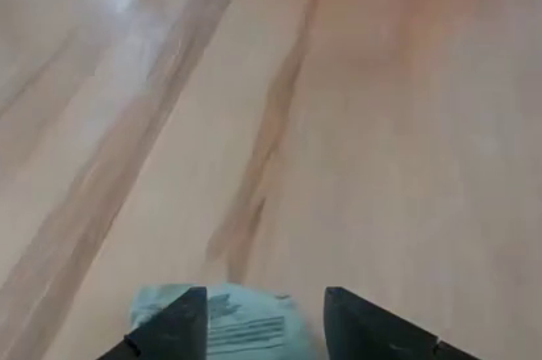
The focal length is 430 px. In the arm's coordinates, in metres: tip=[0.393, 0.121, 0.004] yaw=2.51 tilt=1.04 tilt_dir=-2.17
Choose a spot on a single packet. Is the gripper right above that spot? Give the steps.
Single packet: pixel (241, 337)
Spot straight below the gripper: (264, 321)
Gap right in the image: about -0.006 m
Gap up in the image: about -0.005 m
Image right, in the arm's axes = (cos(yaw), sin(yaw)) = (cos(2.51), sin(2.51)) = (-0.807, 0.590)
Image up, in the arm's axes = (-sin(yaw), cos(yaw)) = (-0.590, -0.807)
Move = gap right * image right + gap up * image up = -0.006 * (-0.807, 0.590) + (-0.005) * (-0.590, -0.807) = (0.008, 0.000) m
Goal = tip + move = (0.393, 0.121) + (0.008, 0.000) = (0.401, 0.121) m
Length of the move = sqrt(0.008^2 + 0.000^2) = 0.008 m
Lined up (within 0.02 m)? 0.008 < 0.02, so yes
